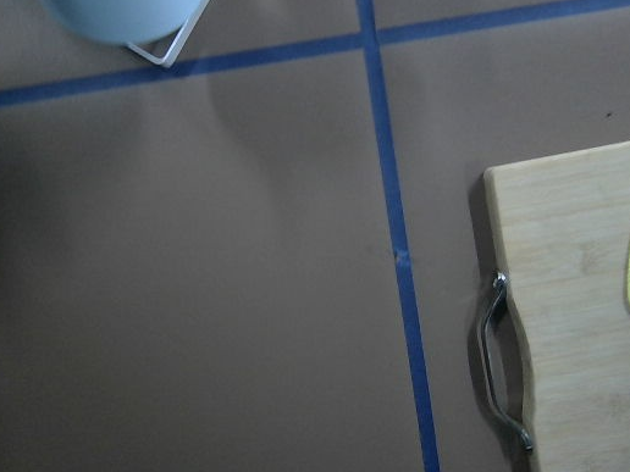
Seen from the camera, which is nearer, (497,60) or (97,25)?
(97,25)

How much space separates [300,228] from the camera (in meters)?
0.356

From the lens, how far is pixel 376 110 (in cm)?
35.0

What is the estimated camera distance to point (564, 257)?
34.4 centimetres

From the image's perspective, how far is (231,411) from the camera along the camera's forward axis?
1.197 feet

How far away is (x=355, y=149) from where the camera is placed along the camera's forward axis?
1.154 feet

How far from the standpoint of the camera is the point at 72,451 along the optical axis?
0.367 meters

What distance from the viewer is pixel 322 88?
13.74 inches

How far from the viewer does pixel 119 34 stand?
0.245 metres

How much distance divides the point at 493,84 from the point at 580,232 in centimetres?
10.4

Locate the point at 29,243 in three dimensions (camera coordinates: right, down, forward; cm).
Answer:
(-17.9, 0.5, 35.7)

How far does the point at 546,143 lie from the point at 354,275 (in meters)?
0.144

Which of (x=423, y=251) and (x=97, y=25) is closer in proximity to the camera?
(x=97, y=25)

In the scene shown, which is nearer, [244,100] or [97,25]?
[97,25]

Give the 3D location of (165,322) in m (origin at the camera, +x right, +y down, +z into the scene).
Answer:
(-0.095, 0.055, 0.361)

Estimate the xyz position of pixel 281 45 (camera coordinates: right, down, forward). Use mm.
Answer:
(-20, -116, 347)

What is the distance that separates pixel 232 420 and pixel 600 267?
24.8 cm

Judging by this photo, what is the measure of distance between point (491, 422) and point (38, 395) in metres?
0.292

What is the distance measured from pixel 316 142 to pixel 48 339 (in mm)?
212

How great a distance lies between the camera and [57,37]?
1.139 ft

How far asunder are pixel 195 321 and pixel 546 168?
235mm
